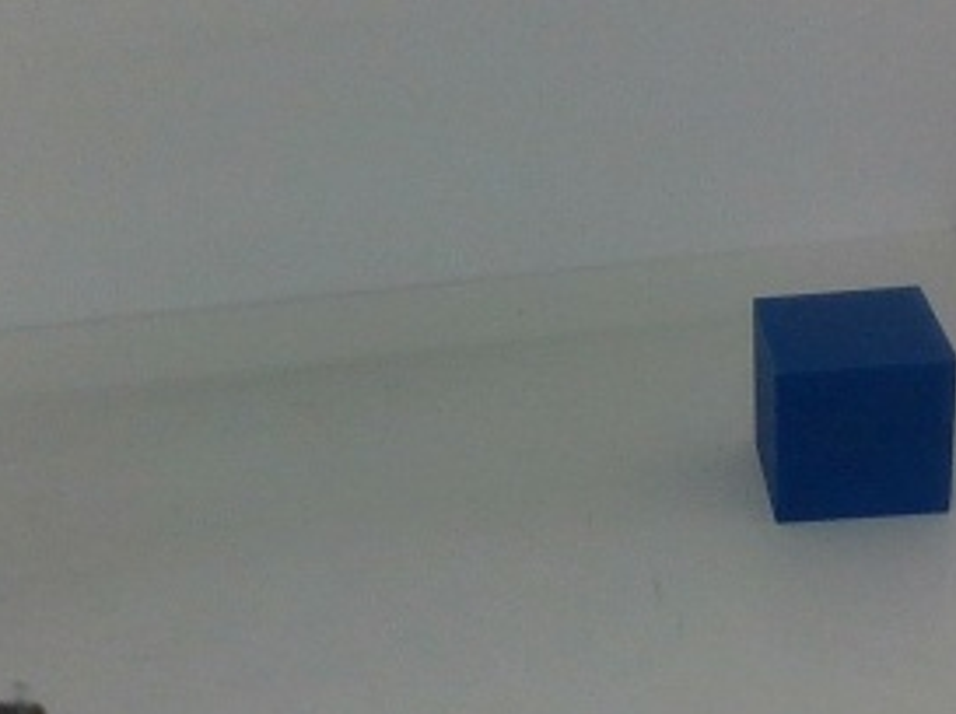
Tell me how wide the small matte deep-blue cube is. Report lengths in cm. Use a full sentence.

From the image, the width of the small matte deep-blue cube is estimated at 5.5 cm.

